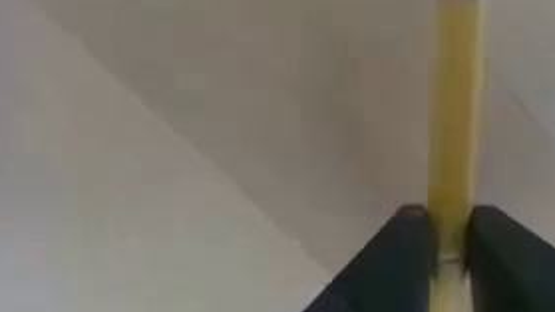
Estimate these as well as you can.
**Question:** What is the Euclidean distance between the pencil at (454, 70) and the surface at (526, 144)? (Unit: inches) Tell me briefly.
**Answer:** About 0.8 in.

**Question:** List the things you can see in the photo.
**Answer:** A slender yellow stick-like object and two dark gripper fingers are in view against a plain pale grey and beige background.

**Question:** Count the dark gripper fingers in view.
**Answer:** Two

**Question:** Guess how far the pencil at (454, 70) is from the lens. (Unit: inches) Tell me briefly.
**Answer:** Close to 4.0 in.

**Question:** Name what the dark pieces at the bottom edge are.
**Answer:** The gripper's fingers

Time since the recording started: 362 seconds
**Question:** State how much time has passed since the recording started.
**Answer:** 362 seconds have passed since the recording started.

